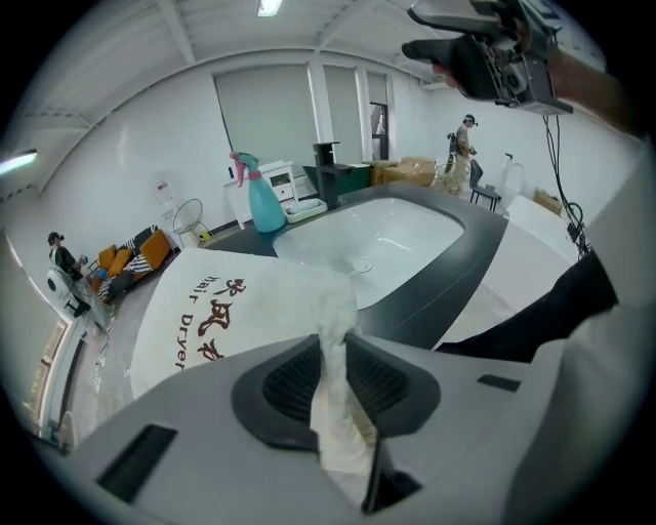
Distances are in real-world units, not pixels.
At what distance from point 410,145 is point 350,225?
4.374m

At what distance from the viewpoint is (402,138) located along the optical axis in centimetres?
292.4

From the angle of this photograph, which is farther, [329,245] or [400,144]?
[400,144]

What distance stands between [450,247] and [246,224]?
264.3cm

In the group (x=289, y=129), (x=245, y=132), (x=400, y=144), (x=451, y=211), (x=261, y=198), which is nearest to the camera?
(x=261, y=198)

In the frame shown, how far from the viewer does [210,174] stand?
1.844 meters

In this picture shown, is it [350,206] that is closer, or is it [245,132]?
[350,206]

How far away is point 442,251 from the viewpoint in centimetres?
26.2

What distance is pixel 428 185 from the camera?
235.4 centimetres

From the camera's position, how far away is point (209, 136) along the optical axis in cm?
154.6

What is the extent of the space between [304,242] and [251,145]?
8.922 ft

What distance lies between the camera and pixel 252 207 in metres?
0.341

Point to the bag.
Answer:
[221, 313]

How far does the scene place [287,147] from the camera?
2250 mm

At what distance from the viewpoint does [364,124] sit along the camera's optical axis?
2.549 meters

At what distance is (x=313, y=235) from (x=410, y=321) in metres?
0.278

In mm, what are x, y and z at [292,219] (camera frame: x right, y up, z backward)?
(-98, 110, -396)

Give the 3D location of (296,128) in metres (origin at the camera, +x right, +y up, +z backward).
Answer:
(-0.561, 2.273, -2.136)
